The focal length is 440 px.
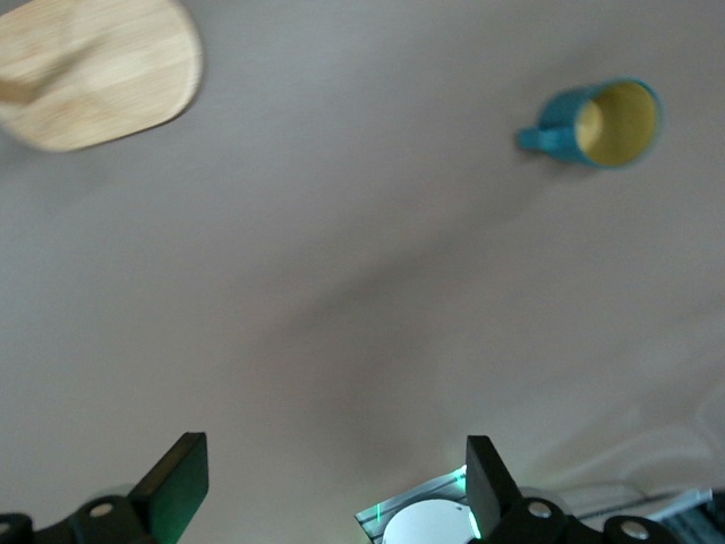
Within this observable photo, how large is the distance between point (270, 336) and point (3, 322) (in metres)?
0.316

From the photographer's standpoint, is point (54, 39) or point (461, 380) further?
point (461, 380)

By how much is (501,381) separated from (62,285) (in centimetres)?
56.1

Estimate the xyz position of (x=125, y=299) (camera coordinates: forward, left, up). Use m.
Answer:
(0.522, 0.288, -0.027)

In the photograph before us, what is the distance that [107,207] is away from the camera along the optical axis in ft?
1.598

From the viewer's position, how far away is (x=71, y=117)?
45.0 centimetres

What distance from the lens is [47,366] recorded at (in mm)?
544

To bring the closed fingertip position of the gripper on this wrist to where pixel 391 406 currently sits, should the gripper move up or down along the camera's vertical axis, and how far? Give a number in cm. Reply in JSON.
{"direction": "down", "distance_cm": 11.3}

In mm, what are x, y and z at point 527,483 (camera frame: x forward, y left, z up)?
(654, -242, -310)

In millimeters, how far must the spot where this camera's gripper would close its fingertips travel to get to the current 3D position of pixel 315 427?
460

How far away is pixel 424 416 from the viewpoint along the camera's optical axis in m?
0.603

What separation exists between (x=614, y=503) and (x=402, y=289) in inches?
19.75

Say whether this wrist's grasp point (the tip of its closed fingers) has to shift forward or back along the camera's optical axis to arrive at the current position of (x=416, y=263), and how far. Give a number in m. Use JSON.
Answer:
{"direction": "forward", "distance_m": 0.366}

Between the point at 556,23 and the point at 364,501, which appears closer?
the point at 556,23

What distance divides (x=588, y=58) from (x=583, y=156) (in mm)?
129

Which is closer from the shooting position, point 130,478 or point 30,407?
point 30,407

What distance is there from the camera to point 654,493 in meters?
0.677

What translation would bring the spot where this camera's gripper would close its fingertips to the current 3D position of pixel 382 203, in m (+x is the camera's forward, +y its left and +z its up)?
(0.340, -0.029, 0.146)

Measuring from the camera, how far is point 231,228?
1.650 ft

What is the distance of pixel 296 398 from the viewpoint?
0.581 meters

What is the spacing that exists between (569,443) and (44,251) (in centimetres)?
73.1

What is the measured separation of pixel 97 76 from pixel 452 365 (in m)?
0.519

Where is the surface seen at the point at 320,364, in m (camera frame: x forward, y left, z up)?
(0.567, 0.059, -0.113)

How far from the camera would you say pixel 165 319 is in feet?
1.751

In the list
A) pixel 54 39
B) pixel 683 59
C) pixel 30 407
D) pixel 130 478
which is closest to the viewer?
pixel 54 39

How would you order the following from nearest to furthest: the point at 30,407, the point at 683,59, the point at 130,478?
the point at 683,59, the point at 30,407, the point at 130,478

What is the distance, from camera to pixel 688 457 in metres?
0.659
